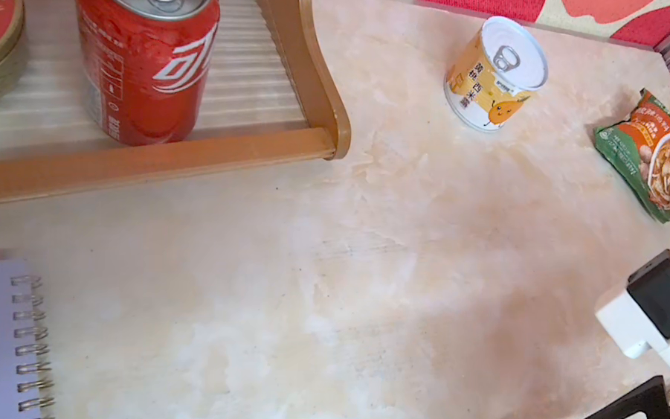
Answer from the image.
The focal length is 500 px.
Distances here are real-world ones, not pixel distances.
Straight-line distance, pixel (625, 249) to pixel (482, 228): 179 mm.
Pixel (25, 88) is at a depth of 333 mm.
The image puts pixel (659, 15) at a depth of 680 mm.
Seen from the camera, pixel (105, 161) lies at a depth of 304 mm.
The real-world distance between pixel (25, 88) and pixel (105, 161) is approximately 76 mm.
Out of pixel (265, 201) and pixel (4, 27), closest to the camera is pixel (4, 27).
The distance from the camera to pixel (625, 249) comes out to 476 mm.
